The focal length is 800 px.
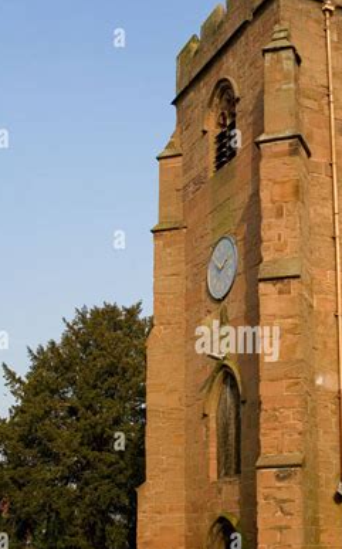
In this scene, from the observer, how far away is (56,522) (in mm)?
35510

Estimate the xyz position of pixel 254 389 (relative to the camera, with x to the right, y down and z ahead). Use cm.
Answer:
(185, 255, 1765)

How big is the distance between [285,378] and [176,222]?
28.9 ft

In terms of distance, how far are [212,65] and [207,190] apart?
3661mm

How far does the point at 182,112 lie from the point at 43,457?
19.8 metres

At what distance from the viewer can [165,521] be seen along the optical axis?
20.2 meters

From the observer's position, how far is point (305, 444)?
15.0m

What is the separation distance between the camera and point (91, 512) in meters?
35.5

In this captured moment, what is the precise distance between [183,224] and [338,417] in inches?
324

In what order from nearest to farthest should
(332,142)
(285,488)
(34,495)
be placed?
(285,488), (332,142), (34,495)

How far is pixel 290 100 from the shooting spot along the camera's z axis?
696 inches

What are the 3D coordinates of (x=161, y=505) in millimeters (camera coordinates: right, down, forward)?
(-282, 5960, 20310)

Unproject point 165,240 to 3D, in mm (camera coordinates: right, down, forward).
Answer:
(-148, -938, 23005)

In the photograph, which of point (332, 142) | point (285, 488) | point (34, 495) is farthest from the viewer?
point (34, 495)

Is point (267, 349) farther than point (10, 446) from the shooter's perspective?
No

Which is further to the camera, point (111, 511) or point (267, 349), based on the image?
point (111, 511)

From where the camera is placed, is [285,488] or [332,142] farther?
[332,142]

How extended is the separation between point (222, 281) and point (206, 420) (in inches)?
137

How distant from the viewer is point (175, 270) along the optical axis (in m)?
22.6

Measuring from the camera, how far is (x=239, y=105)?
830 inches

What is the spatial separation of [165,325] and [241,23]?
805 cm

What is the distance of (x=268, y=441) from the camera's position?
49.2 ft

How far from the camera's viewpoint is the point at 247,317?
18569 millimetres
